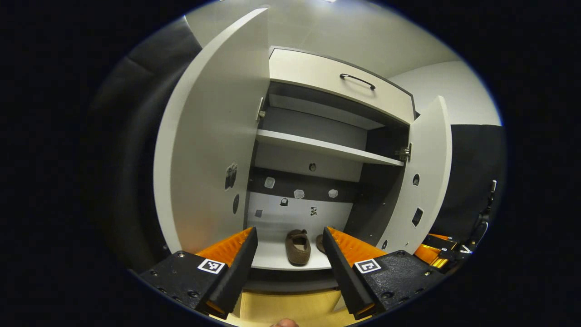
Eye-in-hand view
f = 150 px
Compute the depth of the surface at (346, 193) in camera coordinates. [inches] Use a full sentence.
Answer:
The surface at (346, 193) has a depth from the camera of 25.7 inches.
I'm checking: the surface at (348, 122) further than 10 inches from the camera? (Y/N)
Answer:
Y.
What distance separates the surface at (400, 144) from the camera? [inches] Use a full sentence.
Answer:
By my estimate, the surface at (400, 144) is 16.8 inches from the camera.
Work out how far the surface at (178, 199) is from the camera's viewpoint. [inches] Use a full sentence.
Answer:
From where the picture was taken, the surface at (178, 199) is about 2.7 inches away.
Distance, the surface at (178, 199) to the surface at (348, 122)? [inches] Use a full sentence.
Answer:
Going straight from the surface at (178, 199) to the surface at (348, 122) covers 26.1 inches.
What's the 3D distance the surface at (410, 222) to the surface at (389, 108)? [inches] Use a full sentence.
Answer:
The segment joining the surface at (410, 222) and the surface at (389, 108) has a length of 16.7 inches.
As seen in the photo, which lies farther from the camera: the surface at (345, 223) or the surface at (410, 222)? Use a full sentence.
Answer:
Comparing the surface at (345, 223) with the surface at (410, 222), the object at greater depth is the surface at (345, 223).
